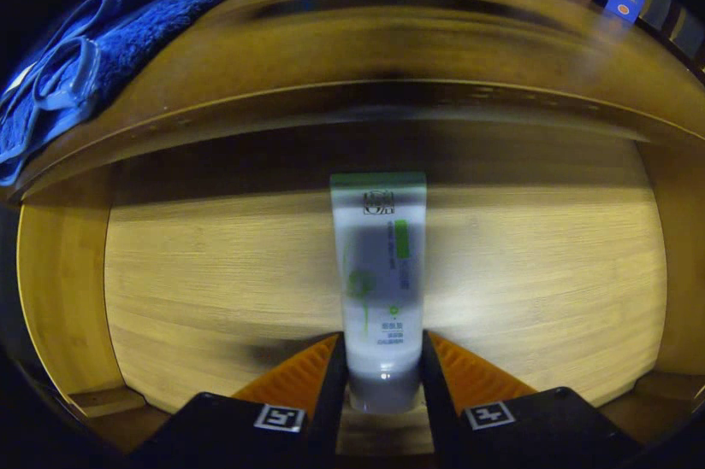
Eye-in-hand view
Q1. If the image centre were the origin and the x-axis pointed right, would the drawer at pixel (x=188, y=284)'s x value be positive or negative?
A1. Negative

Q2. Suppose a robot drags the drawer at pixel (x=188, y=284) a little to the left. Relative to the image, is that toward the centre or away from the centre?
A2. Away from the centre

